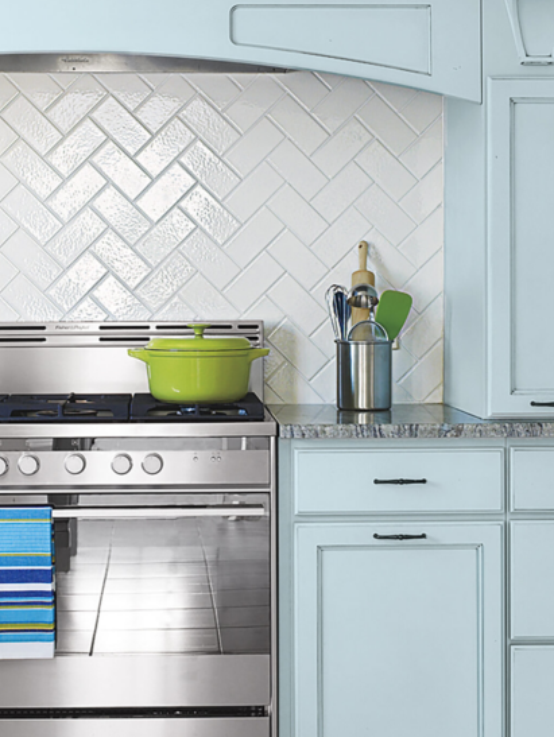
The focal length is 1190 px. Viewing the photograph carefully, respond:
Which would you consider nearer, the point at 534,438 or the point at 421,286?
the point at 534,438

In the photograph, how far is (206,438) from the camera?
2743mm

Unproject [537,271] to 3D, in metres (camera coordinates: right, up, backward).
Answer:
(0.62, 0.23, -2.86)

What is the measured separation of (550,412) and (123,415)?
1.01 metres

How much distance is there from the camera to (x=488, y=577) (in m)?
2.80

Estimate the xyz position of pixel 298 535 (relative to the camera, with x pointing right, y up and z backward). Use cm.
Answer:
(5, -38, -276)

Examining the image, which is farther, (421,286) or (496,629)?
(421,286)

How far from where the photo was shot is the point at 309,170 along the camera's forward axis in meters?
3.26

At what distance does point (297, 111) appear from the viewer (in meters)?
3.25

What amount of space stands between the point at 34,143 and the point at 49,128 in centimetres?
6

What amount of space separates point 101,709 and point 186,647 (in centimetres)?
24

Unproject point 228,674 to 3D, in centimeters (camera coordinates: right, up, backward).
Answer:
(-11, -70, -278)

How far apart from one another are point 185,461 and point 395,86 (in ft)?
4.03

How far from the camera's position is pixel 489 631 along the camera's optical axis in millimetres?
2802

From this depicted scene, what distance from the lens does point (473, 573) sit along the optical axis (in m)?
2.80

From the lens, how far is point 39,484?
107 inches

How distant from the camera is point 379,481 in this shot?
2.78 metres

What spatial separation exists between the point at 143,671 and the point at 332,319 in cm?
107

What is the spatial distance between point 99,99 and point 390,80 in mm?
850

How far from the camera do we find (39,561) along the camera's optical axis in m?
2.67

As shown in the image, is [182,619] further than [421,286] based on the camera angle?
No
